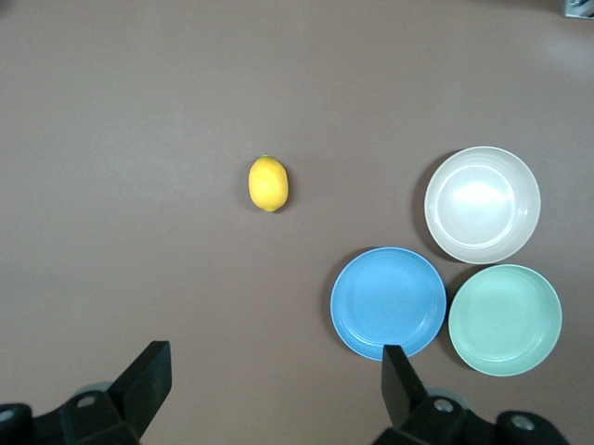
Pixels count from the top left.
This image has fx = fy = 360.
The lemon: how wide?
Close to 6.0 cm.
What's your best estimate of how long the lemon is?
8.5 cm, roughly.
